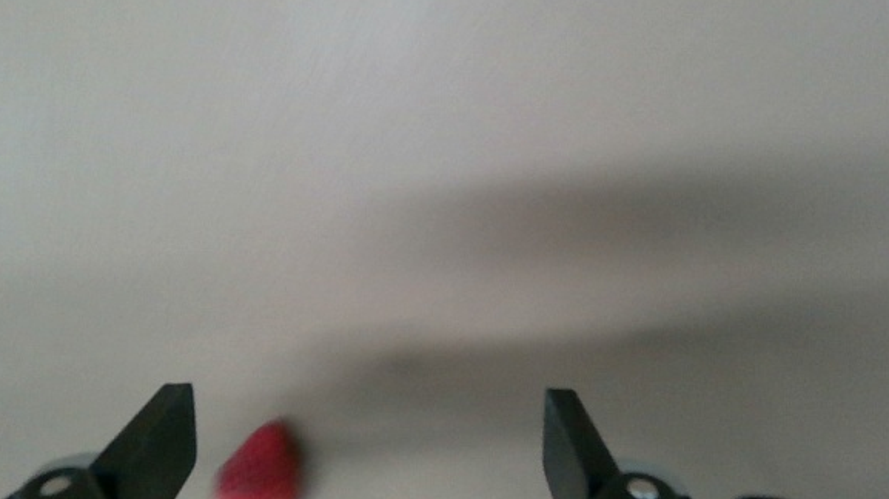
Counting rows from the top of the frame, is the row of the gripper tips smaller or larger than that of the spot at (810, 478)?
smaller
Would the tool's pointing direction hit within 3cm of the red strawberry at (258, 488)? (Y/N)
N
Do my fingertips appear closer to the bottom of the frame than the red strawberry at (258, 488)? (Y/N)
N
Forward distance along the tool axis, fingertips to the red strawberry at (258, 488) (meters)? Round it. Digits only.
0.05
